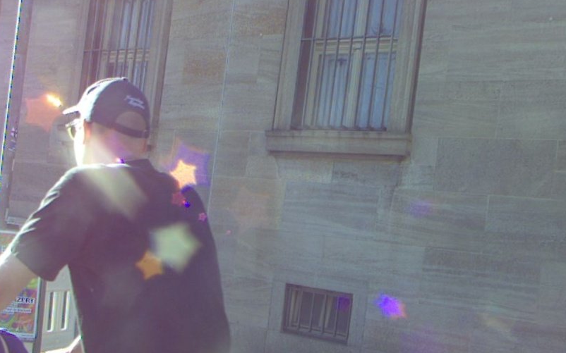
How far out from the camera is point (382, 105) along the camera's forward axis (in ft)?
25.6

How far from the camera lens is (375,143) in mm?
7324

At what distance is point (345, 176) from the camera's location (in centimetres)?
754

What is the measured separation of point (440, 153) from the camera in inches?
279

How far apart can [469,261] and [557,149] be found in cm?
127

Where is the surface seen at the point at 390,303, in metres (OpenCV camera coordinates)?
(1.10, 1.25, 7.09)

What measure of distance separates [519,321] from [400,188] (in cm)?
172

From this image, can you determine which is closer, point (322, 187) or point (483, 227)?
point (483, 227)

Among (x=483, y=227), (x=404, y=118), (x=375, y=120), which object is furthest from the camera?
(x=375, y=120)

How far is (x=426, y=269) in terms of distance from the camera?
6972 mm

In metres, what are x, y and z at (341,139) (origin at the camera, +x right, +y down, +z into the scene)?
(0.61, -0.36, 7.50)

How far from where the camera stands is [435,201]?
7.04m

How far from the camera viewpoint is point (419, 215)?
7089 mm

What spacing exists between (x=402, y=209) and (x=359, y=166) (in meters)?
0.67

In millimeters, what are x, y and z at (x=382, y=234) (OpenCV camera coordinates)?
(1024, 582, 7234)

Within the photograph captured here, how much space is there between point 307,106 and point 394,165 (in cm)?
128

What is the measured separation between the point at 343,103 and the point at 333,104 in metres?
0.24

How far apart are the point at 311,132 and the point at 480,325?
2.65 metres

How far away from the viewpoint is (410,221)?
23.4ft

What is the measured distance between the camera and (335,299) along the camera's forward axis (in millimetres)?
7679

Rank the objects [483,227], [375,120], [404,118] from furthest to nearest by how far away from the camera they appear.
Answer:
1. [375,120]
2. [404,118]
3. [483,227]
